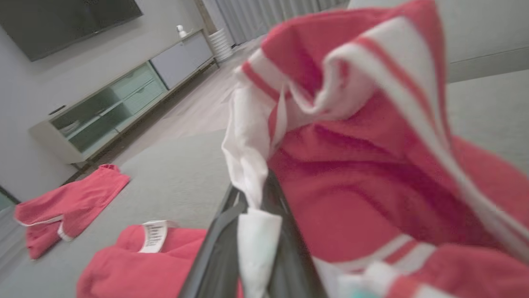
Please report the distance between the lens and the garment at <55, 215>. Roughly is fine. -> 35 centimeters
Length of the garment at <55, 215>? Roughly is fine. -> 17 centimeters
